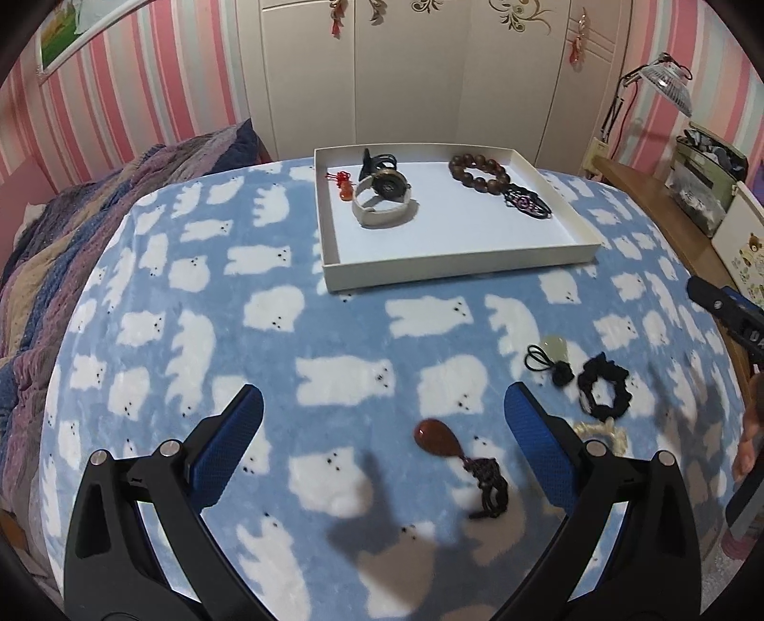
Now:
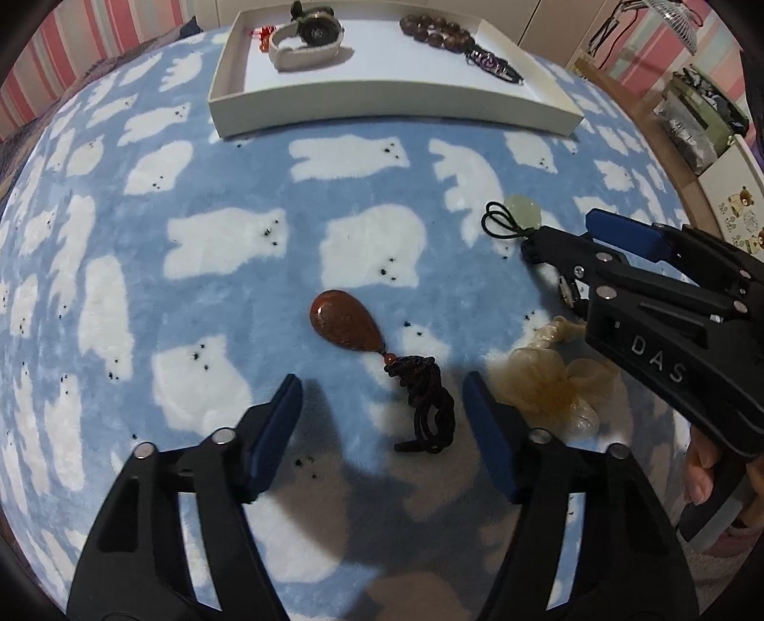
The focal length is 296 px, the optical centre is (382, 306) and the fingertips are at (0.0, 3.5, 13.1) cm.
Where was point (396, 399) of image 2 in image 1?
[469, 485]
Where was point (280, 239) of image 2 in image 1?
[389, 383]
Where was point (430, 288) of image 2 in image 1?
[491, 412]
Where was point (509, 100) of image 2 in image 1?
[543, 251]
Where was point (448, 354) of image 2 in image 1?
[503, 455]
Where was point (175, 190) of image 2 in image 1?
[295, 333]
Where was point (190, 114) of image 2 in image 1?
[293, 261]
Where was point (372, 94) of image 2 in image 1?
[445, 265]
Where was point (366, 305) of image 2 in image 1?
[450, 427]
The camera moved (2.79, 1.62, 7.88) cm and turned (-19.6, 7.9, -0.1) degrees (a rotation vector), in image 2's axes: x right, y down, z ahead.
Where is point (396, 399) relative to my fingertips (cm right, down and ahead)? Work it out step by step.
Same point in image 1: (469, 485)
Lens distortion: too large to triangulate
Depth ≈ 13.5 cm
Right of the camera ≈ 0.7 cm
Down from the camera ≈ 4.4 cm
Offset = (right, down, depth) - fingertips = (0.7, 4.4, 13.5) - (0.0, 3.5, 13.1) = (0.7, 0.9, 0.4) cm
Between the fingers? maybe
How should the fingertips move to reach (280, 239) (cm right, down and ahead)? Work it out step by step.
Same point in image 1: (389, 383)
Lens distortion: too large to triangulate
Depth ≈ 14.7 cm
Right of the camera ≈ -5.4 cm
Down from the camera ≈ -3.5 cm
Offset = (right, down, depth) - fingertips = (-5.4, -3.5, 14.7) - (0.0, 3.5, 13.1) = (-5.4, -7.0, 1.6) cm
Between the fingers? no
